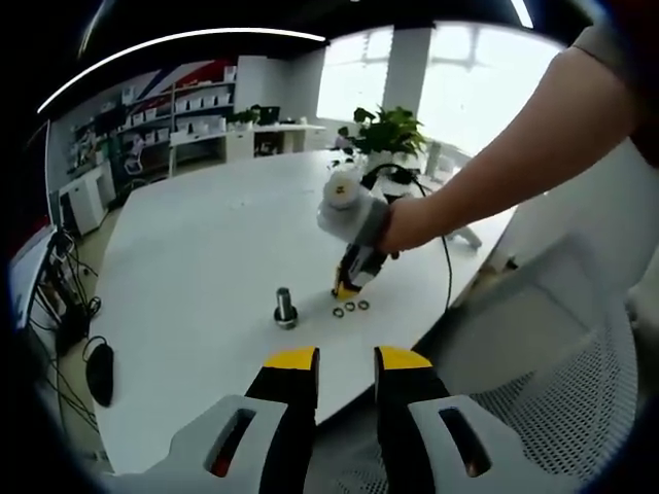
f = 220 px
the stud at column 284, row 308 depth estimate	29cm
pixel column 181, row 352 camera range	23cm
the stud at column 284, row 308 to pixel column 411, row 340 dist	20cm
